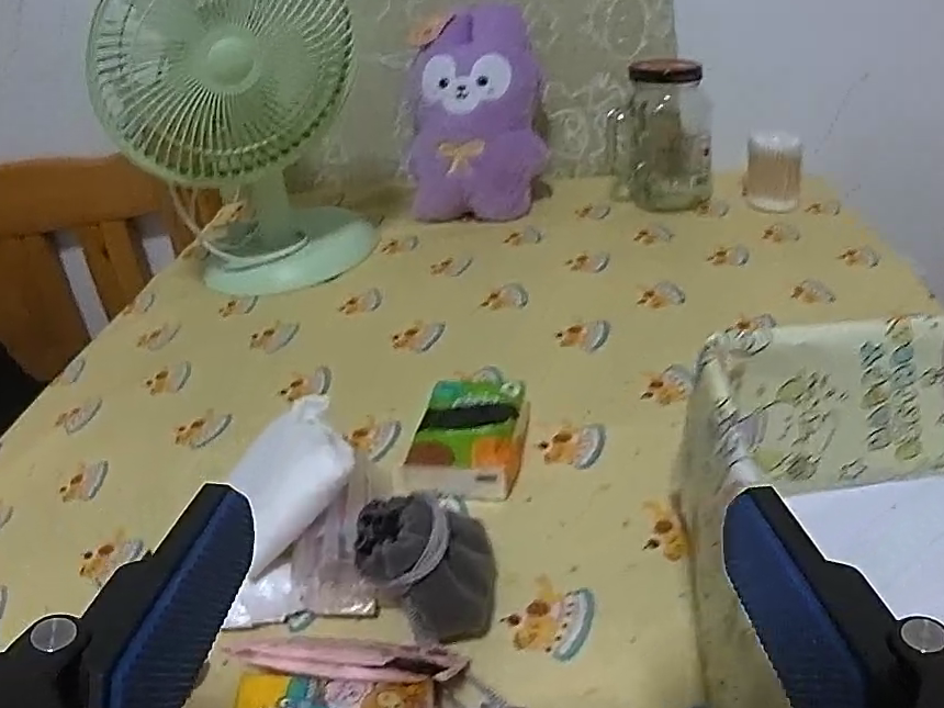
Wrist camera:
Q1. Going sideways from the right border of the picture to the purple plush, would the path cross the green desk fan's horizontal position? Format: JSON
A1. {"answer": "no"}

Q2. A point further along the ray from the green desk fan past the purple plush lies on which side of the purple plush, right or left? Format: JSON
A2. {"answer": "right"}

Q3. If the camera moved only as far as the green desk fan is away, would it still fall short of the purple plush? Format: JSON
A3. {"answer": "yes"}

